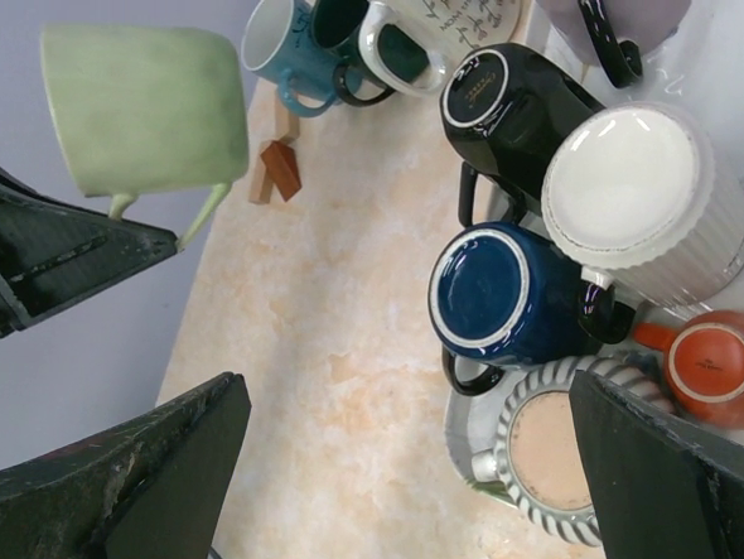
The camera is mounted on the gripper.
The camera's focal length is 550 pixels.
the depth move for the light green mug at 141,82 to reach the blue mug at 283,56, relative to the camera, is farther
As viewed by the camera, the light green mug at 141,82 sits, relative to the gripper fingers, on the left.
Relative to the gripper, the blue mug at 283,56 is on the left.
